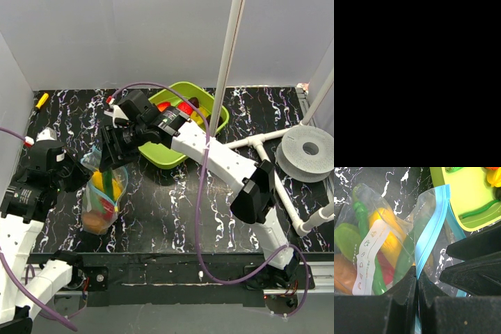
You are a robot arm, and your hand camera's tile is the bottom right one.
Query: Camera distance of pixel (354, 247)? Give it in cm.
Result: 26.7 cm
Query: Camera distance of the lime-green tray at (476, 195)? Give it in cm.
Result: 49.7 cm
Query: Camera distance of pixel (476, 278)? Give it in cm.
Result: 13.3 cm
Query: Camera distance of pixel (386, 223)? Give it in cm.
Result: 21.7 cm
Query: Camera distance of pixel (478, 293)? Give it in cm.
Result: 13.9 cm
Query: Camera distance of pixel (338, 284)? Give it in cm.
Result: 29.0 cm
